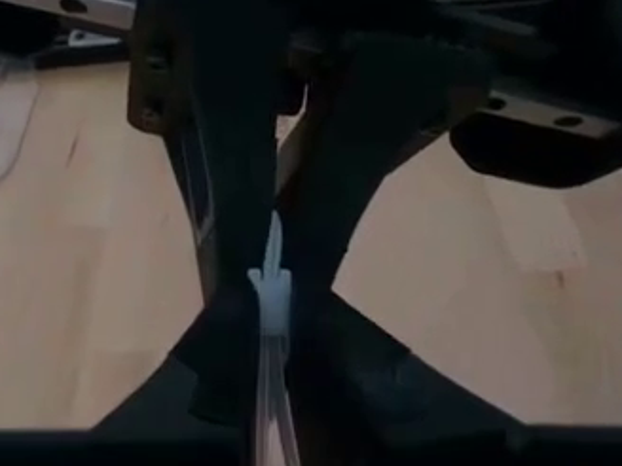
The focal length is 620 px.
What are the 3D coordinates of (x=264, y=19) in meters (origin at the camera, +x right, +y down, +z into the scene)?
(-0.009, -0.041, 0.116)

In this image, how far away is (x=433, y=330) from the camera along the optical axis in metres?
0.364

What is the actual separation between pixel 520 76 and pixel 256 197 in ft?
0.241

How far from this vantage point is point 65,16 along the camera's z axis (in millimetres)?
132

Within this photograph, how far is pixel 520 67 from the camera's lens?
0.149 metres

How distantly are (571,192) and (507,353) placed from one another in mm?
133

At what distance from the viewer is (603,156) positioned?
17.4 cm

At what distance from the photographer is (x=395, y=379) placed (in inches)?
2.79

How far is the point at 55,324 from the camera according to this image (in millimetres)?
364

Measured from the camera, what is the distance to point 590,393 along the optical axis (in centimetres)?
34.2

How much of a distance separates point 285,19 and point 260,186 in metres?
0.032

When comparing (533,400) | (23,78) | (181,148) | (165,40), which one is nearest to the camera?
(165,40)

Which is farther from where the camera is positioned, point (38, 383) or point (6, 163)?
point (6, 163)

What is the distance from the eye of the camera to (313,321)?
0.087m

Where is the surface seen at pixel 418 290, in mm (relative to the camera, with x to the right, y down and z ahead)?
(61, 34, 381)

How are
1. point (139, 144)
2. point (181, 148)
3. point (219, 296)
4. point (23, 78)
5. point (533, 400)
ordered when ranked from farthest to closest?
point (23, 78) → point (139, 144) → point (533, 400) → point (181, 148) → point (219, 296)

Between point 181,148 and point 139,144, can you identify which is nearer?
point 181,148

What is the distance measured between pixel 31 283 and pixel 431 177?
0.279 metres

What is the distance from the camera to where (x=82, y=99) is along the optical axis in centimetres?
50.2

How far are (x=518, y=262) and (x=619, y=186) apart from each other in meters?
0.096

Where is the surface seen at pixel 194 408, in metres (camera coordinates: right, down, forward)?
(-0.012, 0.017, 0.061)

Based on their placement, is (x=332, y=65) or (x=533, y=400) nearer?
(x=332, y=65)

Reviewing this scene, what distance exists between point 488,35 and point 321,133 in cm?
4.9
